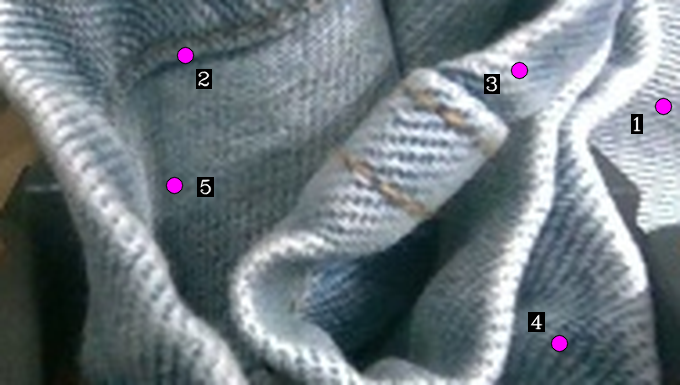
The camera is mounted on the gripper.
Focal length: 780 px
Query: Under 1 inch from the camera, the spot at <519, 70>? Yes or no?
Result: No.
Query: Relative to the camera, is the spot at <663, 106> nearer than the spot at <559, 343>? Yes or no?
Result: No.
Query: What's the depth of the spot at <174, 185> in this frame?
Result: The spot at <174, 185> sits about 3.1 inches away.
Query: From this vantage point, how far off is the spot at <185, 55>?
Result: I'd say 3.0 inches.
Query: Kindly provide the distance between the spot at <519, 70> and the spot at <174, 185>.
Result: roughly 1.4 inches
